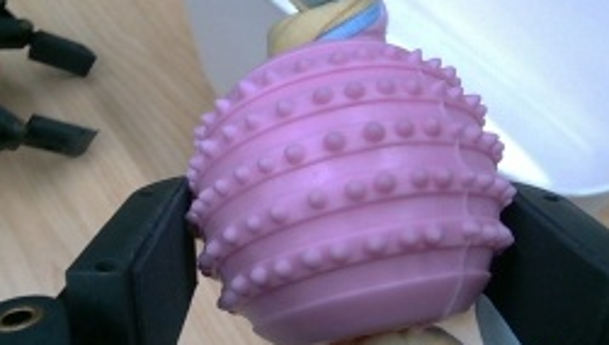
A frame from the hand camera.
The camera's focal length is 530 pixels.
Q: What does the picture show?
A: A black gripper holds a pink, studded rubbery toy with a rope end at its top, above a wooden surface with a white object behind it.
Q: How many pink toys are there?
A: Just one.
Q: What depth would a depth sensor at the camera report for point (66, 217) in inches?
A: 13 inches.
Q: Please determine how far apart the pink studded ball at pixel (350, 224) and point (423, 338) are. Answer in inches.
A: 1 inch.
